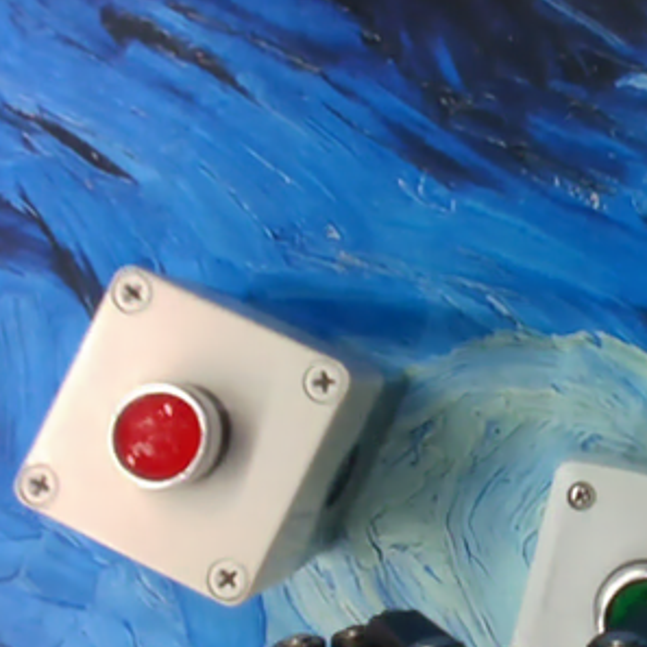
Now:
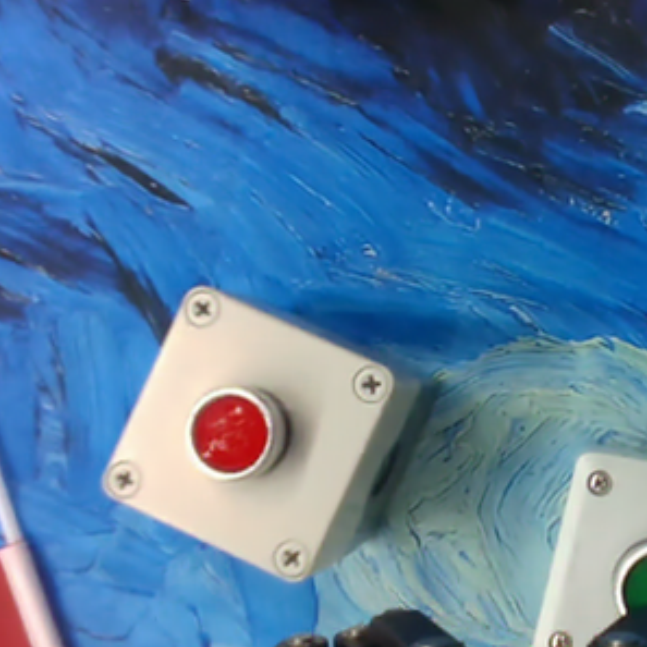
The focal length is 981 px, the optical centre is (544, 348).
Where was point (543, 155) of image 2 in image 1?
[526, 132]
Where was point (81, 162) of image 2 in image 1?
[16, 129]
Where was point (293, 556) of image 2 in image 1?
[229, 577]
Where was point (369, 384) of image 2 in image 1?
[321, 381]
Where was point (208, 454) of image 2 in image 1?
[131, 459]
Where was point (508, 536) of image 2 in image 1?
[479, 550]
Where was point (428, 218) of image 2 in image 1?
[397, 198]
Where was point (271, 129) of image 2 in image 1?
[226, 97]
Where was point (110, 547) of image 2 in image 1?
[36, 554]
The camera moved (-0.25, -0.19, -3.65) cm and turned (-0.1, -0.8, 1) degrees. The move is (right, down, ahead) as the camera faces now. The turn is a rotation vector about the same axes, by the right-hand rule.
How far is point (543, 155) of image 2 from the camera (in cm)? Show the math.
Same point in image 1: (526, 132)
Lens distortion: small
Corrected for the turn = (526, 132) rotated by (0.1, 0.8, -1) degrees = (536, 130)
Shift in y = 130 − 155 = -25 px
Pixels from centre = 130 − 348 = -218 px
Depth = (focal length × move down − pixels from centre × move ahead) / shift = (981 × (-0.19) − (-218) × (-3.65)) / (-25) = (-186.39 − 795.7) / (-25) = -982.09 / (-25) = 39.3 cm
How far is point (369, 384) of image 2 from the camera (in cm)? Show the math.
Same point in image 1: (321, 381)
Lens distortion: small
Corrected for the turn = (321, 381) rotated by (0.1, 0.8, -1) degrees = (336, 383)
Shift in x = 336 − 369 = -33 px
Pixels from centre = 336 − 544 = -208 px
Depth = (focal length × move right − pixels from centre × move ahead) / shift = (981 × (-0.25) − (-208) × (-3.65)) / (-33) = (-245.25 − 759.2) / (-33) = -1004.45 / (-33) = 30.4 cm
